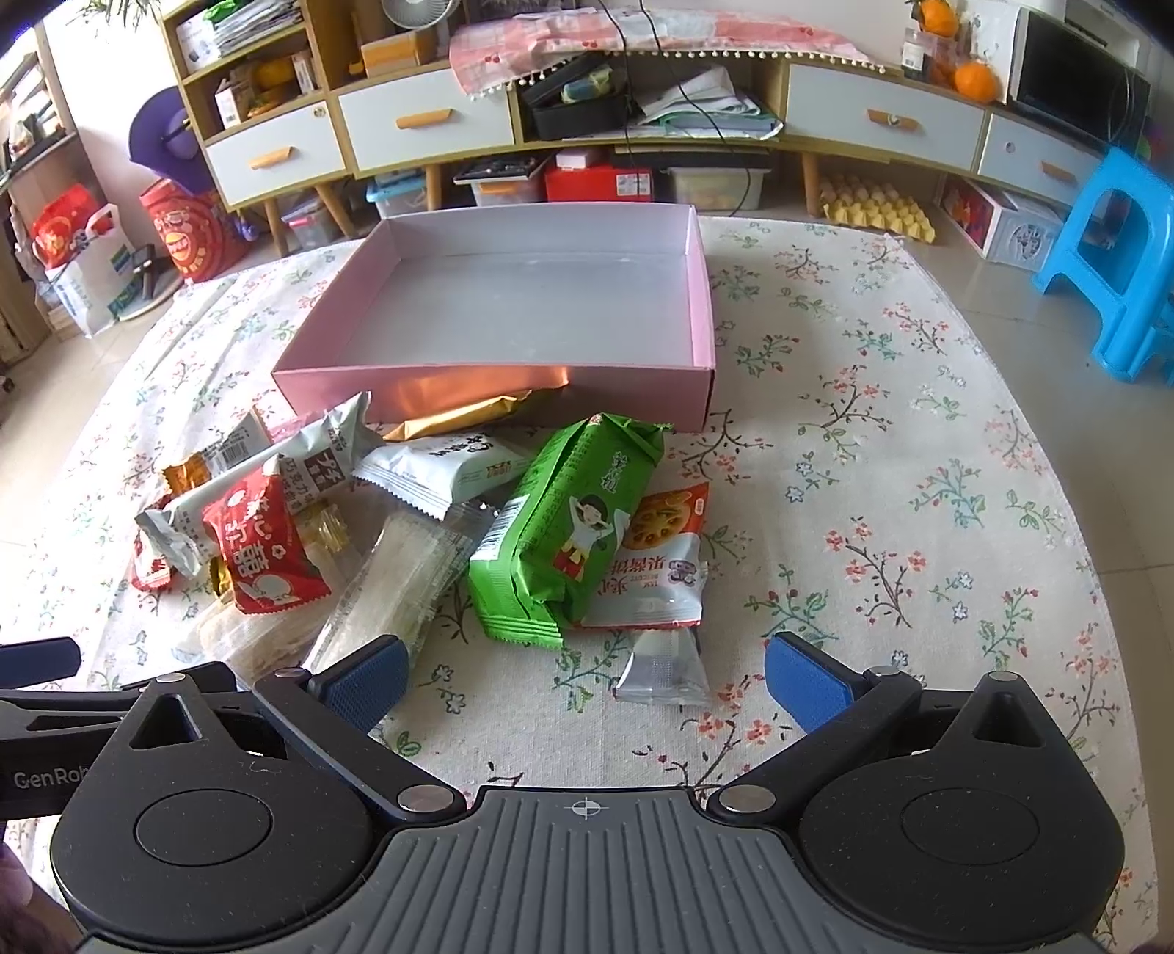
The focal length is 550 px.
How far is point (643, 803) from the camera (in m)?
0.06
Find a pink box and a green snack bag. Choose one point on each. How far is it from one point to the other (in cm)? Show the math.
Pink box: pixel (450, 310), depth ≈ 37.3 cm
Green snack bag: pixel (540, 564), depth ≈ 19.8 cm
Difference across the image ≈ 18.4 cm
Depth difference = 37.3 - 19.8 = 17.5 cm
Straight-line distance = sqrt(difference across the image^2 + depth difference^2) = sqrt(18.4^2 + 17.5^2) = 25.4 cm
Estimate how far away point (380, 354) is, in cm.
34.9
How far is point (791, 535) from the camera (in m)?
0.25
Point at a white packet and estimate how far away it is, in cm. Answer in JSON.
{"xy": [442, 472], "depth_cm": 22.8}
